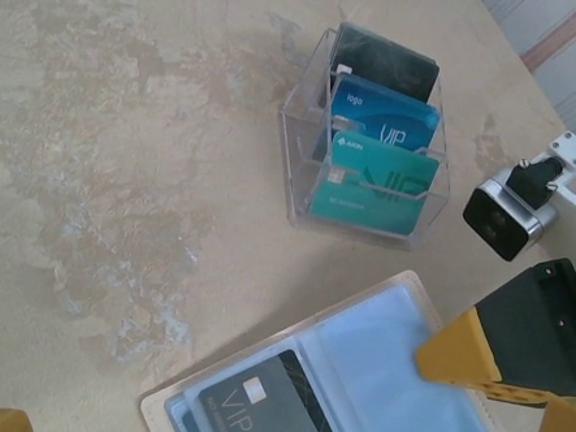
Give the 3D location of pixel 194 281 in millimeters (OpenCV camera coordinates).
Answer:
(-51, 36, 274)

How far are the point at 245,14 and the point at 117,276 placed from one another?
0.818 ft

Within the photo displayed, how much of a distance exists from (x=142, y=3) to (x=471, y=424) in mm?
334

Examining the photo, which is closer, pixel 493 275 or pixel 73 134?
pixel 73 134

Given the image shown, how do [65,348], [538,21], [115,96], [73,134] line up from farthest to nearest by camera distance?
[538,21] → [115,96] → [73,134] → [65,348]

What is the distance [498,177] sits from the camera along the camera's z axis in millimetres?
282

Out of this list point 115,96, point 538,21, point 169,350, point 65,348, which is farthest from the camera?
point 538,21

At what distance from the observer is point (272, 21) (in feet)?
1.388

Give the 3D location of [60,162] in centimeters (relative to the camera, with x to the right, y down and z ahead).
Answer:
(-12.1, -2.9, 26.7)

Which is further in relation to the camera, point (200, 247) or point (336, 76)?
point (336, 76)

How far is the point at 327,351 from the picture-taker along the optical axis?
0.265 meters

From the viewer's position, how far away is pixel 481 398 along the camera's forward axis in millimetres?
252

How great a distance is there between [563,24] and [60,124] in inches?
25.89

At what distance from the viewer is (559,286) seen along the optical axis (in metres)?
0.242

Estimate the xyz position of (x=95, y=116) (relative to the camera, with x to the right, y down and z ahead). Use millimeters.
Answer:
(-111, -57, 292)

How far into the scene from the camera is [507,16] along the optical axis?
724mm

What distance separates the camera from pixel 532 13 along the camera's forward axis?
0.701 metres

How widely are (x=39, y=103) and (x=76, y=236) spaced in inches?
3.21

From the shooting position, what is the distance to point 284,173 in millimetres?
348

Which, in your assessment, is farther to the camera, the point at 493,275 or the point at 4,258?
the point at 493,275

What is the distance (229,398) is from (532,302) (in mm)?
151

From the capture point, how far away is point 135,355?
0.786 ft

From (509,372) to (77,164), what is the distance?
0.779ft
